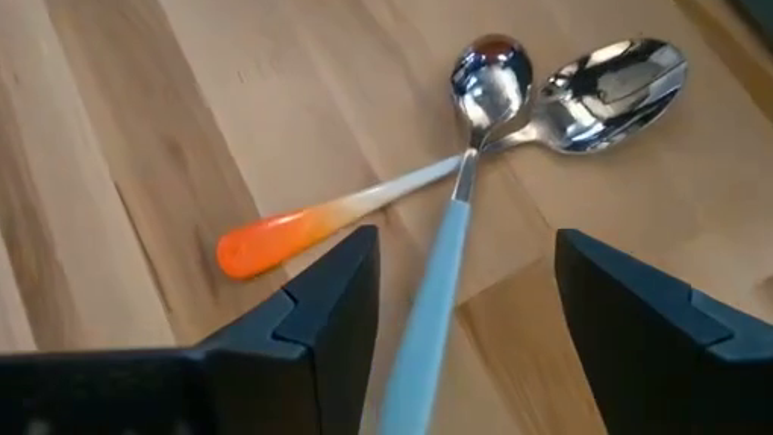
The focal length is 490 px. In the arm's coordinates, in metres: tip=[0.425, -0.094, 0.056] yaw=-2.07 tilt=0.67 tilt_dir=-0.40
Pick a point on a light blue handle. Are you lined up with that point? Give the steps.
Light blue handle: at (429, 303)
Spot straight below the gripper: (479, 271)
Gap right in the image ≈ -0.017 m
Gap up in the image ≈ -0.010 m
Image right, in the arm's axes = (cos(yaw), sin(yaw)) = (cos(-2.07), sin(-2.07)) = (-0.479, -0.878)
Image up, in the arm's axes = (-sin(yaw), cos(yaw)) = (0.878, -0.479)
Move = gap right × image right + gap up × image up = -0.017 × (-0.479, -0.878) + (-0.010) × (0.878, -0.479) = (-0.001, 0.020) m
New position = tip + move = (0.425, -0.094) + (-0.001, 0.020) = (0.424, -0.074) m
Length of the move = √((-0.001)² + 0.020²) = 0.02002 m
Lined up (within 0.02 m)? 0.02002 ≥ 0.02, so no
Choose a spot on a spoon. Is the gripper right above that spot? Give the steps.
Spoon: at (611, 91)
Spot straight below the gripper: (479, 271)
Gap right in the image ≈ 0.045 m
Gap up in the image ≈ 0.057 m
Image right, in the arm's axes = (cos(yaw), sin(yaw)) = (cos(-2.07), sin(-2.07)) = (-0.479, -0.878)
Image up, in the arm's axes = (-sin(yaw), cos(yaw)) = (0.878, -0.479)
Move = gap right × image right + gap up × image up = 0.045 × (-0.479, -0.878) + 0.057 × (0.878, -0.479) = (0.028, -0.067) m
New position = tip + move = (0.425, -0.094) + (0.028, -0.067) = (0.453, -0.161) m
Length of the move = √(0.028² + (-0.067)²) = 0.073 m
Lined up (within 0.02 m)? 0.073 ≥ 0.02, so no
